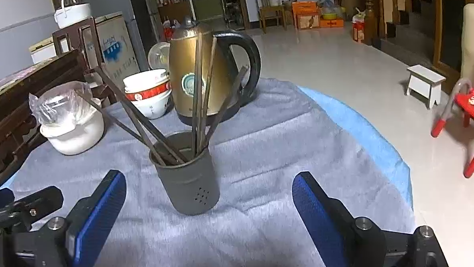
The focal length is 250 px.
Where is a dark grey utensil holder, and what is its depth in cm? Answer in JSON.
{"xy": [190, 184], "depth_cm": 30.1}
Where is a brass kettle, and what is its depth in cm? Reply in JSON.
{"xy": [183, 38], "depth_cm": 49.3}
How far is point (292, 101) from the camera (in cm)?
55.8
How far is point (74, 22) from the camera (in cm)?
165.7
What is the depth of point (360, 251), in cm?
6.2
